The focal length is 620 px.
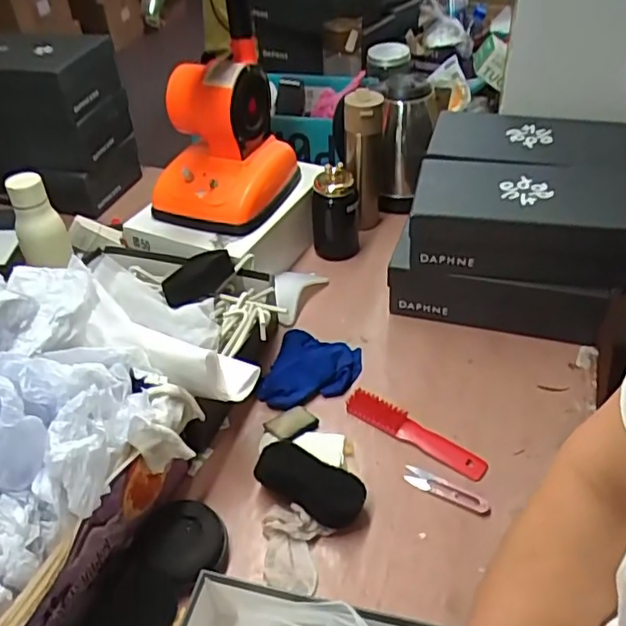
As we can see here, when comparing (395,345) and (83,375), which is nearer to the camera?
(83,375)

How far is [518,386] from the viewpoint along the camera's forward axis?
83.1 centimetres

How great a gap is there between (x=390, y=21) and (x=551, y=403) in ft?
3.866

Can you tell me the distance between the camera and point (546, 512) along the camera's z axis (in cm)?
38.0

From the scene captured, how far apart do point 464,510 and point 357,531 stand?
4.80 inches

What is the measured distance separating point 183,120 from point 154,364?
42.9 cm

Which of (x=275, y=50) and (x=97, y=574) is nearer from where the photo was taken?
(x=97, y=574)

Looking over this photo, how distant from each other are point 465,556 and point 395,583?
8.1 cm

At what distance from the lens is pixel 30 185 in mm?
821

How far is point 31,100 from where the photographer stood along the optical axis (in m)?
0.992

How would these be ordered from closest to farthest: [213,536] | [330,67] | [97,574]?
1. [97,574]
2. [213,536]
3. [330,67]

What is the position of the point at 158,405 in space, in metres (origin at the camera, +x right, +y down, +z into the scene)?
(-0.161, 0.097, 0.644)

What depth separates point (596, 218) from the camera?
2.867ft

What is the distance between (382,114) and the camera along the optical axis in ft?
3.457

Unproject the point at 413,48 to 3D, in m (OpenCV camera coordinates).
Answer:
(0.246, -0.651, 1.517)

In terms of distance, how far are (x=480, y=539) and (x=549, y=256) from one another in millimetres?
384

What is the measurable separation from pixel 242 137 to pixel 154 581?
645mm

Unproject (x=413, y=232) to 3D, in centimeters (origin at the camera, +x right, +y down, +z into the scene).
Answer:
(13.8, -11.0, 84.7)

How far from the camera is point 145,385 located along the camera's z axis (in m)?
0.658

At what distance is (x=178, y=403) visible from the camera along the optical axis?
2.157ft

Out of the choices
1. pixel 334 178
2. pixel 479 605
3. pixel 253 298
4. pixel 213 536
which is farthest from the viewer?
pixel 334 178

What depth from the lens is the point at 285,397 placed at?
0.808m

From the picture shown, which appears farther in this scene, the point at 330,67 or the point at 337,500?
the point at 330,67
